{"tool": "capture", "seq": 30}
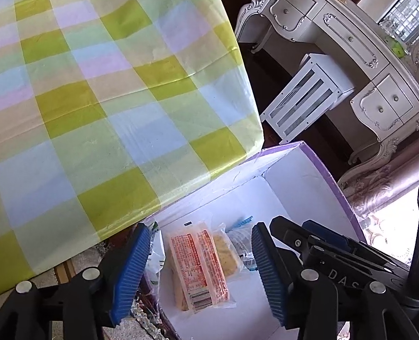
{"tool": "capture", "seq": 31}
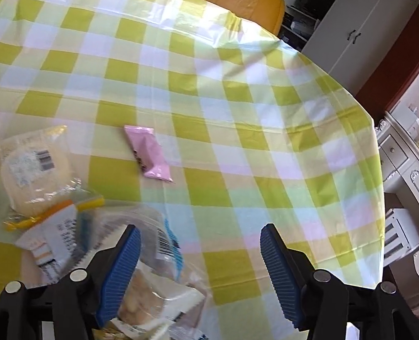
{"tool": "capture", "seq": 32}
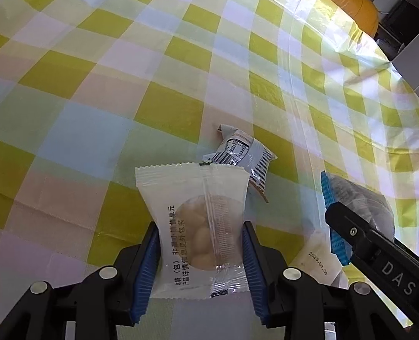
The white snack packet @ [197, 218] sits 11.5 cm from the camera.
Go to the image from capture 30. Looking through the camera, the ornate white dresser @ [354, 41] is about 91.3 cm away.
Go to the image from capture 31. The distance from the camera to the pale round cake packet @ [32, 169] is 15.5 cm.
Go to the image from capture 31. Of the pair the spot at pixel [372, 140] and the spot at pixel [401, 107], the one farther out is the spot at pixel [401, 107].
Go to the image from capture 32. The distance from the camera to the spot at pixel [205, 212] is 11.7 cm.
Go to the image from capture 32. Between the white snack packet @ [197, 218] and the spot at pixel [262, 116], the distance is 18.5 cm.
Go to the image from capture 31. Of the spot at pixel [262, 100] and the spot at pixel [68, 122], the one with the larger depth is the spot at pixel [262, 100].
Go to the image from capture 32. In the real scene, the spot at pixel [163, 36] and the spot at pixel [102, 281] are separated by 28.3 cm, point to point.
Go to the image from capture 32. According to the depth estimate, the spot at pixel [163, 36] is 26.2 cm from the camera.
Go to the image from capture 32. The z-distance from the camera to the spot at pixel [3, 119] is 12.6 cm.
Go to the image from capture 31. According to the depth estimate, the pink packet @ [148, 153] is 25.6 cm from the camera.
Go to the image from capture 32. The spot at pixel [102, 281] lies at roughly 7.0 cm from the camera.
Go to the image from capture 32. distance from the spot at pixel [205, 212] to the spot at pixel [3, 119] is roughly 16.4 cm
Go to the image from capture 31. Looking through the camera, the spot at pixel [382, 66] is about 122.6 cm away.
